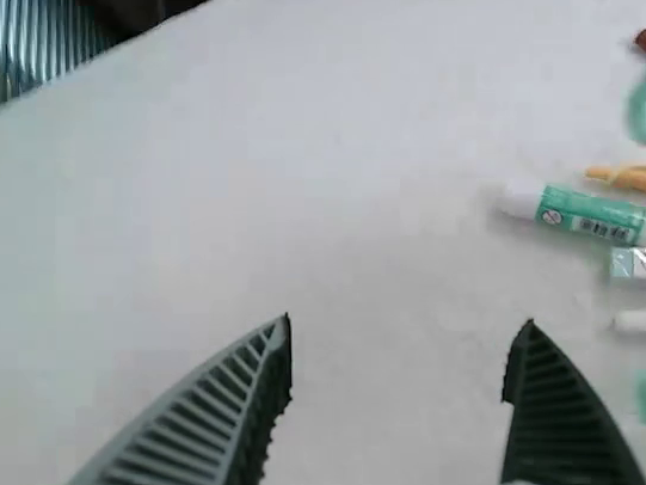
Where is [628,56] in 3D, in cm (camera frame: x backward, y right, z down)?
(-32.1, 18.2, -11.1)

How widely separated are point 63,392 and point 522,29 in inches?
15.63

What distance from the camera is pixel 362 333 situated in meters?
0.315

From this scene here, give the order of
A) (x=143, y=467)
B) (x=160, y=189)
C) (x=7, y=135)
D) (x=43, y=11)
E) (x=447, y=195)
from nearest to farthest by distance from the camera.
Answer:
(x=143, y=467) < (x=447, y=195) < (x=160, y=189) < (x=7, y=135) < (x=43, y=11)

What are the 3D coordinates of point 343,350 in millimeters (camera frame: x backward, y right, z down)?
(-316, 12, 63)

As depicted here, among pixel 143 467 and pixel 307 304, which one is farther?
pixel 307 304

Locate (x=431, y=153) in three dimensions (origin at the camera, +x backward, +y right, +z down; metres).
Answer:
(-0.344, 0.069, -0.057)

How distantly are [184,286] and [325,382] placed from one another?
0.127 m

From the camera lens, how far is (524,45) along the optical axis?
0.349 meters

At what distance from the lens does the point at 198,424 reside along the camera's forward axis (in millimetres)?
95

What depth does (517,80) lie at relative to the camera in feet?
1.118

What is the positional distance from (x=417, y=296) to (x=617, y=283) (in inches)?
4.04

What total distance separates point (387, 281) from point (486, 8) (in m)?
0.204

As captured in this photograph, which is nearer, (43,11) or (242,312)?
(242,312)

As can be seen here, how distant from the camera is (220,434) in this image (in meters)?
0.094

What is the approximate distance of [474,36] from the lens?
1.197 ft

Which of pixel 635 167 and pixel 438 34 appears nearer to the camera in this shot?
pixel 635 167

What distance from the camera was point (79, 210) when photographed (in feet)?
1.442

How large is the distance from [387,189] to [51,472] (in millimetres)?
288

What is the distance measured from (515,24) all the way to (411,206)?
0.471 ft

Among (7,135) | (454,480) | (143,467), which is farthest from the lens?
(7,135)

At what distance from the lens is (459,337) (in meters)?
0.294

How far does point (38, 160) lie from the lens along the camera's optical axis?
47.9 cm
